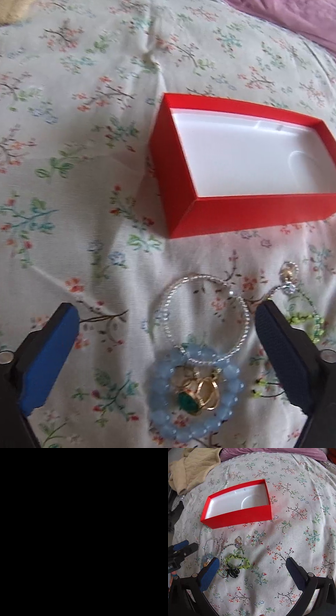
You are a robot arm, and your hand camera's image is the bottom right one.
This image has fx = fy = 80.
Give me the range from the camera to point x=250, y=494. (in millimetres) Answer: That's 186 millimetres.
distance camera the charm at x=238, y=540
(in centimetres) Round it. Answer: That's 19 centimetres.
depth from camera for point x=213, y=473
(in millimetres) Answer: Point x=213, y=473 sits about 335 millimetres away.
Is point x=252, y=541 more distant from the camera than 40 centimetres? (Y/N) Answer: N.
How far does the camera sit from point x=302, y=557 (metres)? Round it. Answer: Point x=302, y=557 sits about 0.13 metres away.
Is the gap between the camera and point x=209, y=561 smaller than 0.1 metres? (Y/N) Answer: N.
